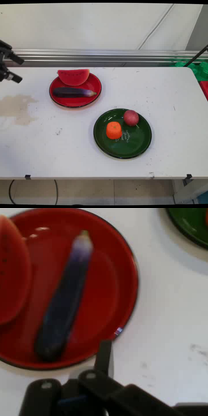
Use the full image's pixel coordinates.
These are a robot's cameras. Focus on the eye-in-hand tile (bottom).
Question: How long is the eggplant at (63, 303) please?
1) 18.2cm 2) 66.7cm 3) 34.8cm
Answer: 1) 18.2cm

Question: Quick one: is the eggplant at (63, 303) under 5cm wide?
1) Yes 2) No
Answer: 1) Yes

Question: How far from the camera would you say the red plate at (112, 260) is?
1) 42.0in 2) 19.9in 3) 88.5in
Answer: 2) 19.9in

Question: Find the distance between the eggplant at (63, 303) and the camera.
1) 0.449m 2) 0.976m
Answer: 1) 0.449m

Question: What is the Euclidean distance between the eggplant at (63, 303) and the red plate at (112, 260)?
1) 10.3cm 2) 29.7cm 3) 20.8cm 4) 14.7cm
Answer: 1) 10.3cm

